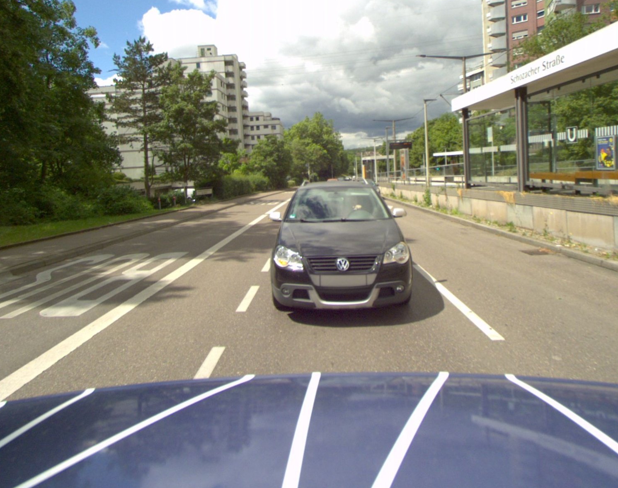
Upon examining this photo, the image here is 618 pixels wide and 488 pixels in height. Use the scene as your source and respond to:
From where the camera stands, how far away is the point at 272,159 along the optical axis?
159 ft

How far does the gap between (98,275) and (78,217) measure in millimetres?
13489

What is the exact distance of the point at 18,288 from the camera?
6.68 meters

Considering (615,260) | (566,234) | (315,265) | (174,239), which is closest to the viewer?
(315,265)

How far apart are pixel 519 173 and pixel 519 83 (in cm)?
214

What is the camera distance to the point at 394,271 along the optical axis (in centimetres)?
414

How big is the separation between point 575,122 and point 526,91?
1212 inches

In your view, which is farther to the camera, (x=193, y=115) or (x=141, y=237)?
(x=193, y=115)

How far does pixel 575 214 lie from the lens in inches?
282

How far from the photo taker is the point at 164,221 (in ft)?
50.8

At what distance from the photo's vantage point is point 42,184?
20845 millimetres

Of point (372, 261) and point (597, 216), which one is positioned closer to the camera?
point (372, 261)

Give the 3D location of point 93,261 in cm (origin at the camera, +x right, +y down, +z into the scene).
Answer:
(-488, 34, 880)

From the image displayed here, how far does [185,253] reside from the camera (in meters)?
9.26

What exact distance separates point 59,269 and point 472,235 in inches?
384

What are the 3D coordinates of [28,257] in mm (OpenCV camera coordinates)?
(-6350, 247, 8832)

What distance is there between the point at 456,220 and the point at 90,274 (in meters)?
10.4

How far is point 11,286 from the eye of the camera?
6.89 m

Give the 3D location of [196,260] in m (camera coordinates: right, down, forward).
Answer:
(-2.43, 0.32, 8.36)

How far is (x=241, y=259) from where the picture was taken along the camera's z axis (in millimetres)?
8283

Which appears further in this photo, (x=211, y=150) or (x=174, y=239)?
(x=211, y=150)

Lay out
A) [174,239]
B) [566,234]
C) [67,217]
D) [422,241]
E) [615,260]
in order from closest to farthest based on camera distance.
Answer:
[615,260] < [566,234] < [422,241] < [174,239] < [67,217]

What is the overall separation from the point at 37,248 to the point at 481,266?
10519 mm
